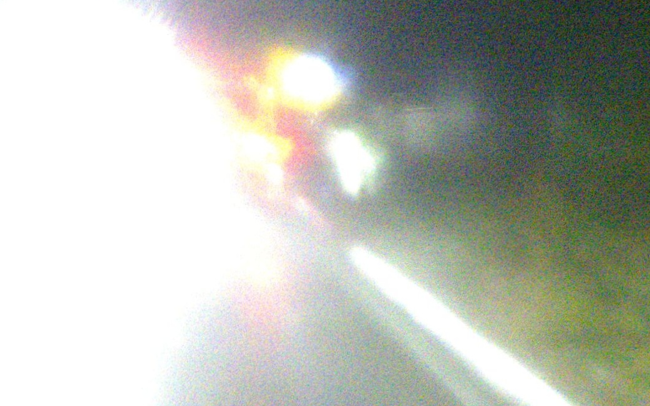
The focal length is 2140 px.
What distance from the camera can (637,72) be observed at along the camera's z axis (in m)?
27.5

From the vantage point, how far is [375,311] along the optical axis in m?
14.6

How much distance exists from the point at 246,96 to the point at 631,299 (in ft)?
45.9

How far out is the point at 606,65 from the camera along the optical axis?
29.0 metres

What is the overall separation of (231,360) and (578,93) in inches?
683

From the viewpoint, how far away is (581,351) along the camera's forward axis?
35.3ft

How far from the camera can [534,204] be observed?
2074 cm

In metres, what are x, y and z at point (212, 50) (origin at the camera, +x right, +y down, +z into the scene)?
(-1.39, -1.88, 26.39)

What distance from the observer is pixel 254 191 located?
26394 mm

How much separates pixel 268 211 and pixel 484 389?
15607 mm

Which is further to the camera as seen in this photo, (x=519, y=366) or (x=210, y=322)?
(x=210, y=322)

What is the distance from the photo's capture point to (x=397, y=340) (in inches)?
506

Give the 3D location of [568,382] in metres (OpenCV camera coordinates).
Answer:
(1.17, 0.86, 10.37)

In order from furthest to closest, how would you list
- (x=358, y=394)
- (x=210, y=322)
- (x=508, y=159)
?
1. (x=508, y=159)
2. (x=210, y=322)
3. (x=358, y=394)

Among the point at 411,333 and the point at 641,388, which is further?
the point at 411,333

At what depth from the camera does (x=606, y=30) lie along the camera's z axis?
1131 inches

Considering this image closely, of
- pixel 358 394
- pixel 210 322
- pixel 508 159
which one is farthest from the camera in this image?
pixel 508 159

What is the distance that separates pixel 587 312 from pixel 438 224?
8832 millimetres

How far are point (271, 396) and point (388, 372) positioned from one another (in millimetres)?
1046

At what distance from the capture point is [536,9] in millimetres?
29871

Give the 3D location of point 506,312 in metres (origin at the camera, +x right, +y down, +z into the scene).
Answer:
(1.01, 0.61, 12.05)

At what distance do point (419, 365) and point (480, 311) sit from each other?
1639 mm
